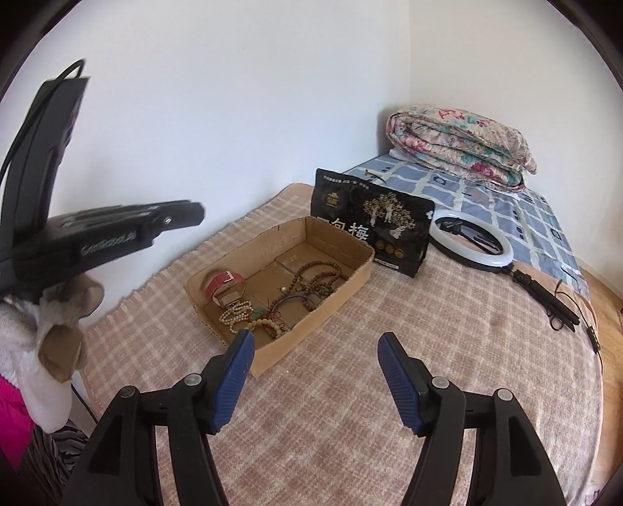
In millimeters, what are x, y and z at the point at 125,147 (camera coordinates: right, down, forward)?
(-327, -215, 278)

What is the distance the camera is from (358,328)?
338mm

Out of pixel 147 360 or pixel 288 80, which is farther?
pixel 288 80

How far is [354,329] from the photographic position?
1.109ft

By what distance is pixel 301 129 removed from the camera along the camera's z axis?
2.032ft

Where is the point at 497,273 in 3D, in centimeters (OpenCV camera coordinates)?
(40.3, 0.5, 41.1)

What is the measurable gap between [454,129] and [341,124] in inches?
20.72

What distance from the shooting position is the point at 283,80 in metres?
0.476

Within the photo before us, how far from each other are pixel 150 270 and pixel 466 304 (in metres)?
0.619

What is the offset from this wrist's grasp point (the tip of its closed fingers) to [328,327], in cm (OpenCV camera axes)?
(2.0, 4.6, 21.2)

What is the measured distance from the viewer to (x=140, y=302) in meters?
0.374

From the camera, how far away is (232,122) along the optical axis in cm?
43.8

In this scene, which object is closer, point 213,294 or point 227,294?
point 213,294

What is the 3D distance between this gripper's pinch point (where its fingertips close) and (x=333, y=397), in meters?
0.178

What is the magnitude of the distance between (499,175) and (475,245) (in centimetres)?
64.7

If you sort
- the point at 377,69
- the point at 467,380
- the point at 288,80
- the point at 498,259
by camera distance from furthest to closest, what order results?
1. the point at 377,69
2. the point at 288,80
3. the point at 498,259
4. the point at 467,380

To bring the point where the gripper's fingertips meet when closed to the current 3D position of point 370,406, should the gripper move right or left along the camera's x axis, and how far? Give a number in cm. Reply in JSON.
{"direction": "right", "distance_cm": 6.8}

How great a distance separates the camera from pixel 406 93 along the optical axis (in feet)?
3.571

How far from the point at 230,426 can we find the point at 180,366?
0.119m

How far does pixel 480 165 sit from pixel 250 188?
0.985 m

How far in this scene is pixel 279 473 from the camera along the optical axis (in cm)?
19.1

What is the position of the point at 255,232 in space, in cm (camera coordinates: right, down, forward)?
(-13.1, -8.6, 52.7)

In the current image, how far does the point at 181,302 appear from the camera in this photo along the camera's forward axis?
378mm

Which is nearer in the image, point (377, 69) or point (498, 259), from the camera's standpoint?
point (498, 259)

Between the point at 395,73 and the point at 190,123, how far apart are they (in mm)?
1150

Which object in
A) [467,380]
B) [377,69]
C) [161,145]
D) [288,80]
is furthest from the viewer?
[377,69]

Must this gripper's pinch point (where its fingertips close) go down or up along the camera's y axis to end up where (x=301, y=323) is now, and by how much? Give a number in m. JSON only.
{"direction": "down", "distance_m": 0.025}
